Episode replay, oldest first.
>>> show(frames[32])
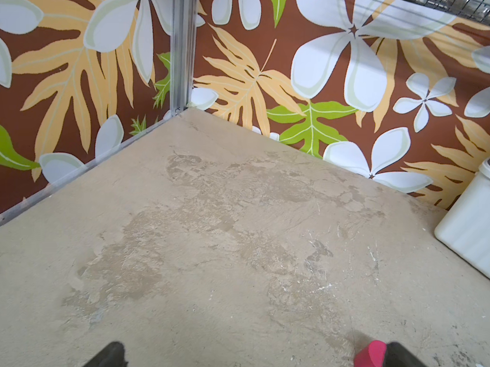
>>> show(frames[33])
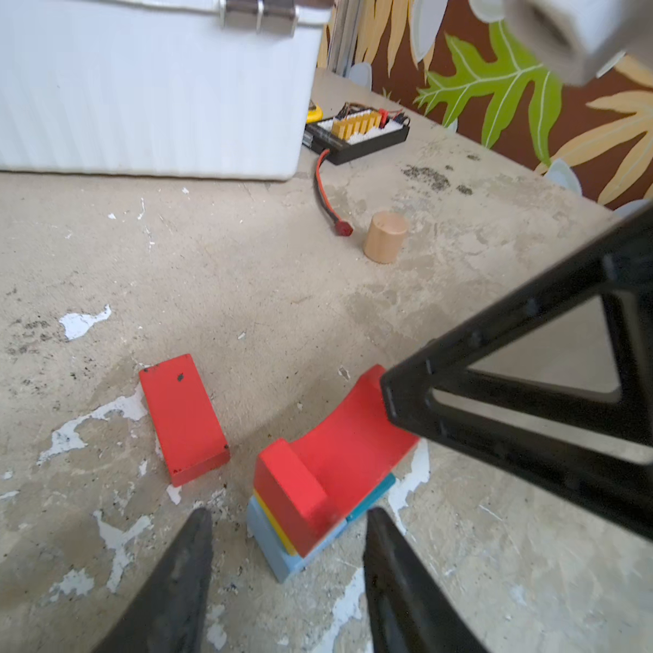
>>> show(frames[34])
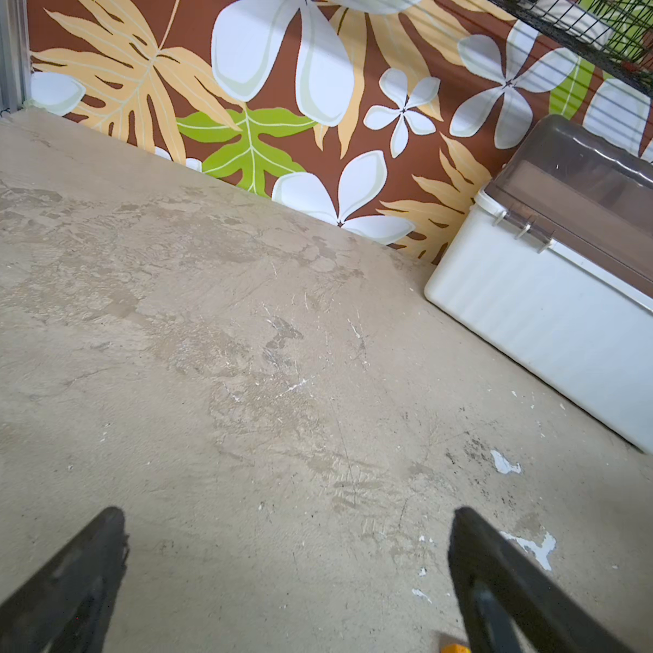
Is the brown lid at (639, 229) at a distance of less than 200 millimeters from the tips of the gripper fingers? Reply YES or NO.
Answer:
NO
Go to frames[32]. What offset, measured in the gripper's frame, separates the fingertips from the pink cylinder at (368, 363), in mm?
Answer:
Right: 112 millimeters, then down: 147 millimeters, then forward: 99 millimeters
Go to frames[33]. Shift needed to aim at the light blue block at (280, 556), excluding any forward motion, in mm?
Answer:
Left: 2 millimeters, then down: 52 millimeters
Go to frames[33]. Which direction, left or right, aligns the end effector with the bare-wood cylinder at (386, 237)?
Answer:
Right
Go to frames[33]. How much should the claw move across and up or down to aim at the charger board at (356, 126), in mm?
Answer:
Right: 89 millimeters, then up: 87 millimeters
